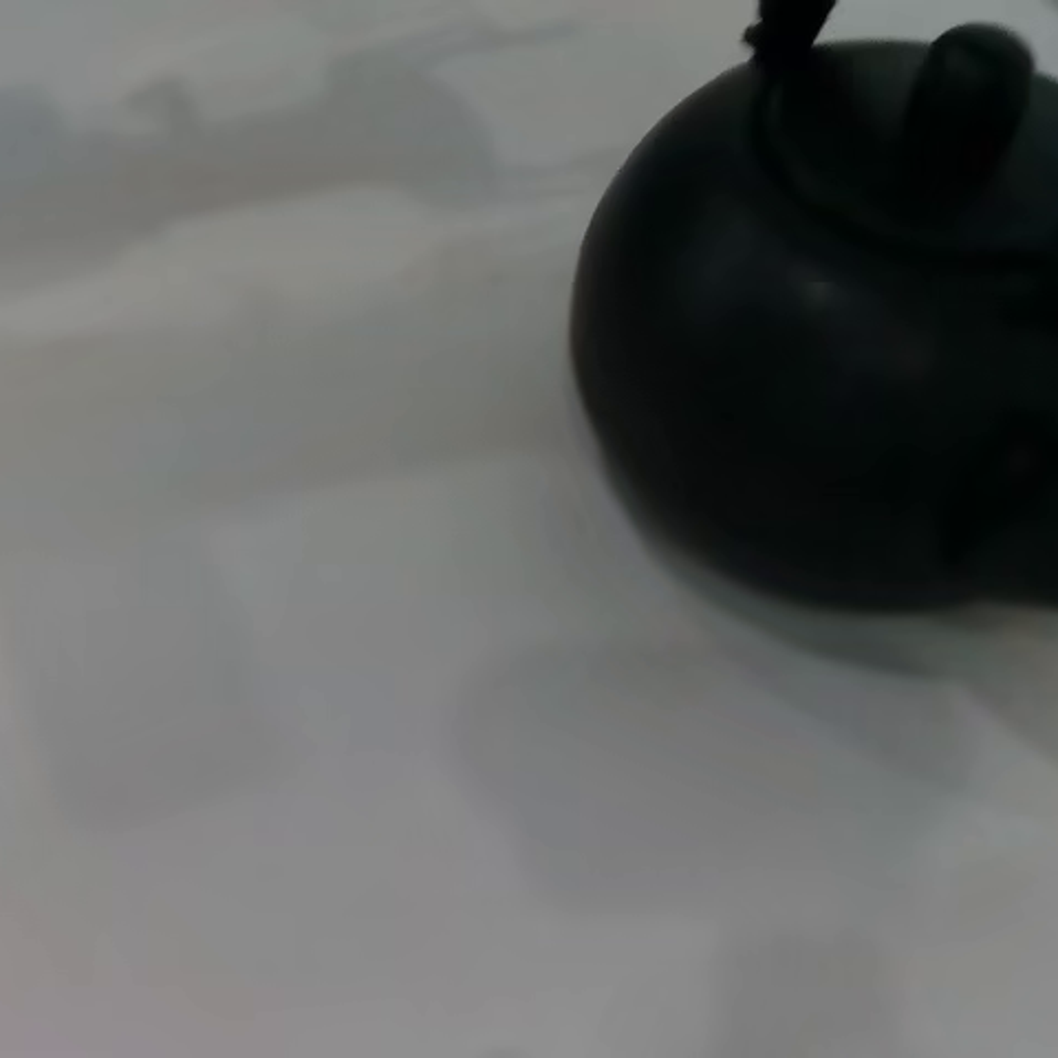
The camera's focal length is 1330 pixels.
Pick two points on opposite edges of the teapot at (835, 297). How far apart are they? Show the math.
Actual size ≈ 12.1 cm
Endpoints: (835, 42), (835, 607)
Size in pixels = 607 − 42 = 565 px
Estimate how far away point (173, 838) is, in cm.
25.8
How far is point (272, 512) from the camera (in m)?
0.313
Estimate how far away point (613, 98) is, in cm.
43.4
